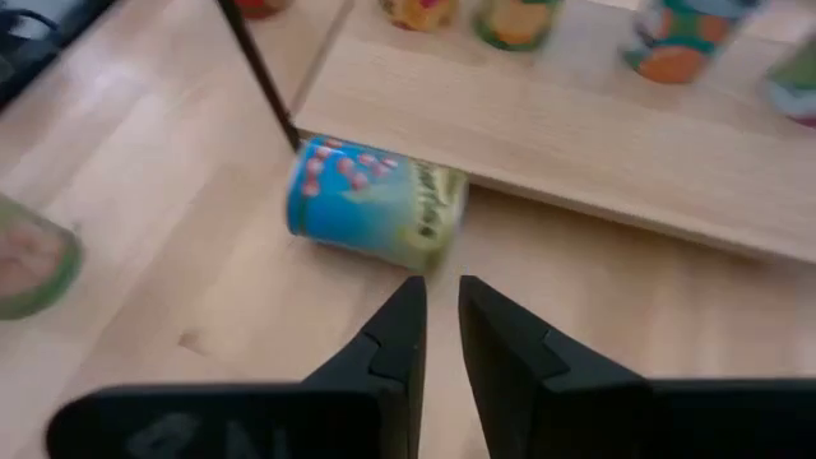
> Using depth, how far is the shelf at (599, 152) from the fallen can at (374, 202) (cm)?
Close to 15.8 cm.
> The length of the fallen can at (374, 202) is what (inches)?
Probably 3.9 in.
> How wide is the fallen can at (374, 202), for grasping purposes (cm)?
Approximately 6.3 cm.
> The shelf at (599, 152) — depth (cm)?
Maybe 27.8 cm.
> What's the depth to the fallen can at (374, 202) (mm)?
It's about 236 mm away.
